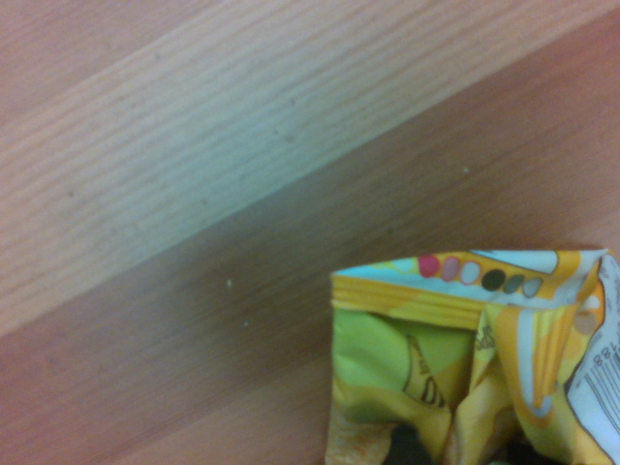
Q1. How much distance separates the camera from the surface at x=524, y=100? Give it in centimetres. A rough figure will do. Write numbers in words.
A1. fourteen centimetres

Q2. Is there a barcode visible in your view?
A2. Yes, there is.

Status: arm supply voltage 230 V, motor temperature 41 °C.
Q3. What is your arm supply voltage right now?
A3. My arm supply voltage is 230 V.

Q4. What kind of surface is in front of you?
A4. It is a wooden surface with light and darker reddish-brown bands.

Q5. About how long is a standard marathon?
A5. About 42.2 kilometres

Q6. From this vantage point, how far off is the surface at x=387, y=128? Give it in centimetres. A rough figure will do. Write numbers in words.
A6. fourteen centimetres

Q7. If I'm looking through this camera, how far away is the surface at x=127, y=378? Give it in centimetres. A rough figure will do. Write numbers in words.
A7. fifteen centimetres

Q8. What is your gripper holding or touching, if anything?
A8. Dark shapes at the bottom edge overlap the yellow and green packet and may be my gripper's fingers, but I can't tell for sure whether they are holding it.

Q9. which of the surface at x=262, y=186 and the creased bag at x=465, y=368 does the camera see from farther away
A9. the surface at x=262, y=186

